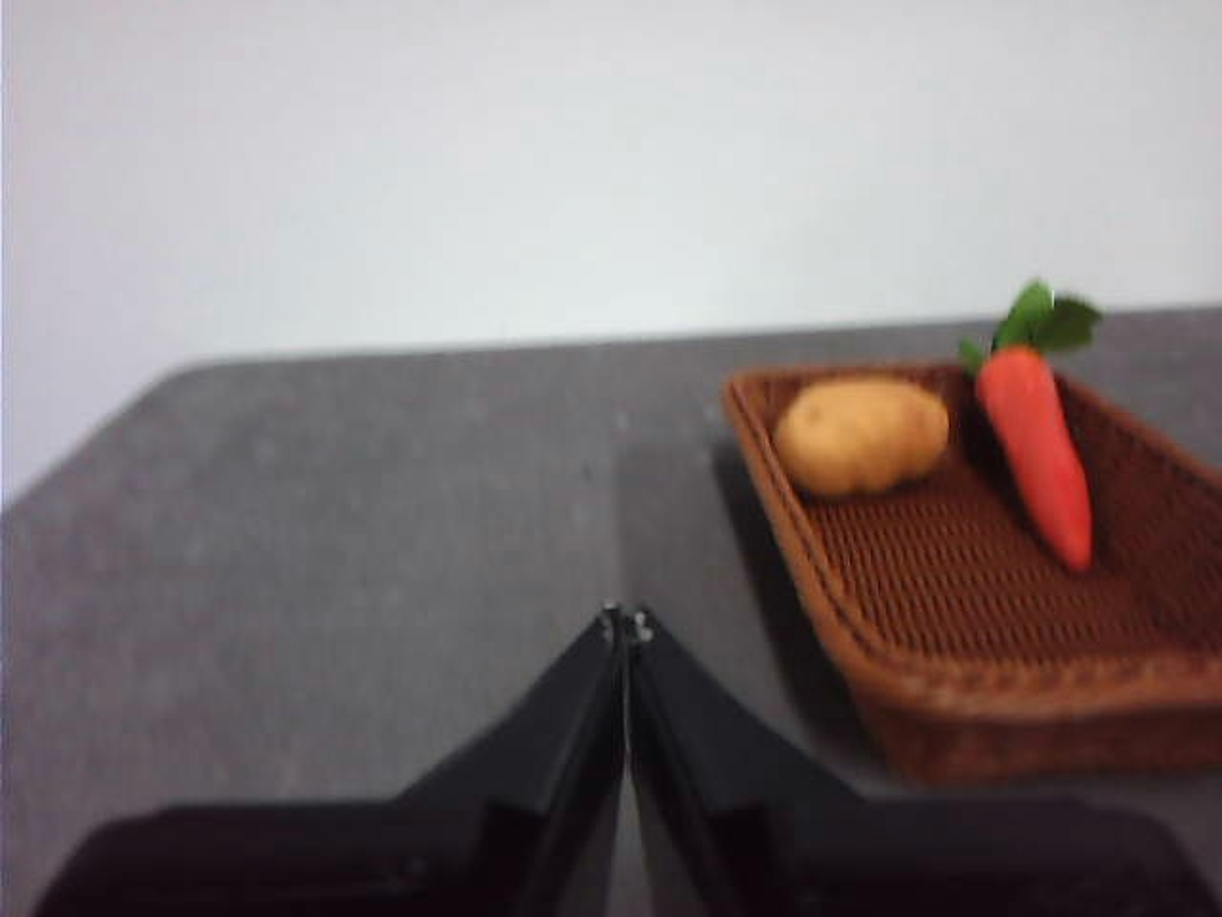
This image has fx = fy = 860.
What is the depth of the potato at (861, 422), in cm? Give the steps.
Actual size: about 6.3 cm
Opposite edges: (861, 377), (861, 491)
Size in pixels = 491 - 377 = 114 px
Distance = focal length * actual size / size in pixels = 860 * 6.3 / 114 = 47.5 cm
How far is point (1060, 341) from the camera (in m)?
0.481
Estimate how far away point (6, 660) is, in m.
0.374
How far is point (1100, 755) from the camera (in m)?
0.287
